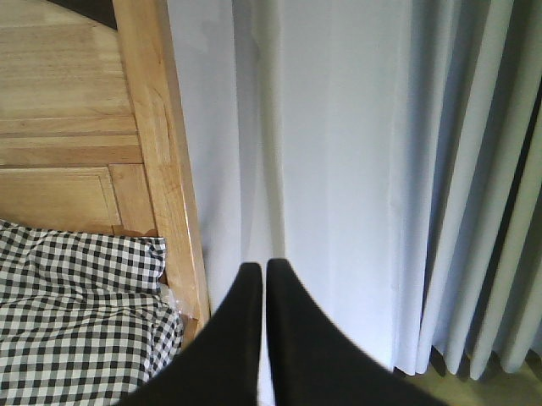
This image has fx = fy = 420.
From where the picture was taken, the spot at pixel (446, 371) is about 118 centimetres away.
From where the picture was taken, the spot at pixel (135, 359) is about 61 centimetres away.
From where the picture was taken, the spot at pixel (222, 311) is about 9 centimetres away.
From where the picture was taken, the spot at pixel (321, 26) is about 71 centimetres away.
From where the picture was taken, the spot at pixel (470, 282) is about 101 centimetres away.
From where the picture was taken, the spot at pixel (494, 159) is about 88 centimetres away.
